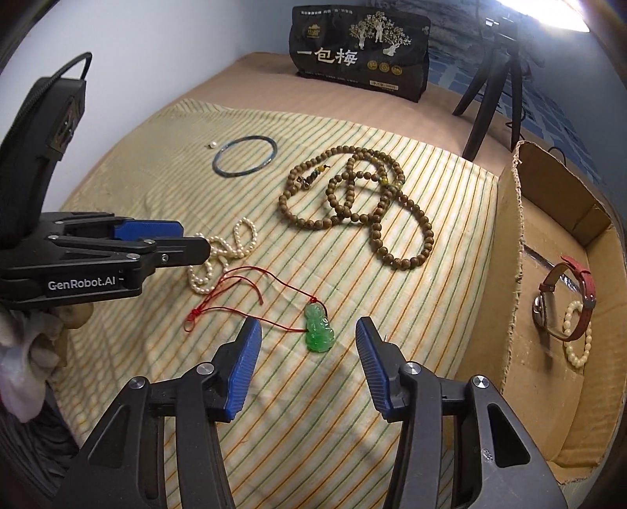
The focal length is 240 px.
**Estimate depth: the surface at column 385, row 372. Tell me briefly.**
Looks like 3.0 inches.

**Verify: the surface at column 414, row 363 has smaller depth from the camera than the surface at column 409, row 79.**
Yes.

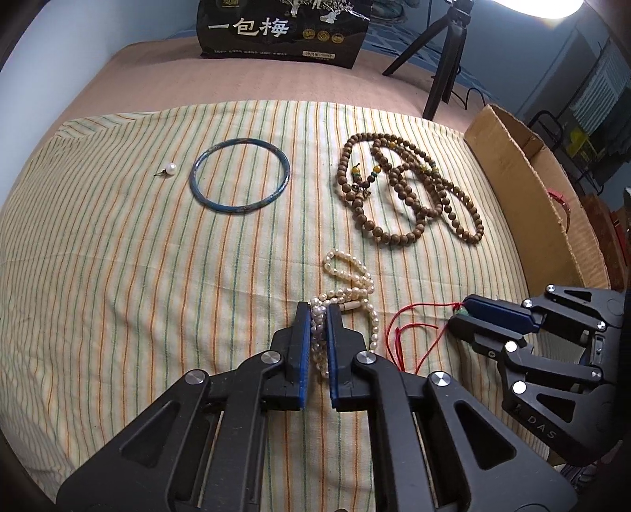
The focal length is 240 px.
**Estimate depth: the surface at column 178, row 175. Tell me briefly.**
Looks like 5.7 inches.

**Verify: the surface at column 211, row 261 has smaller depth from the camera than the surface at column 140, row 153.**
Yes.

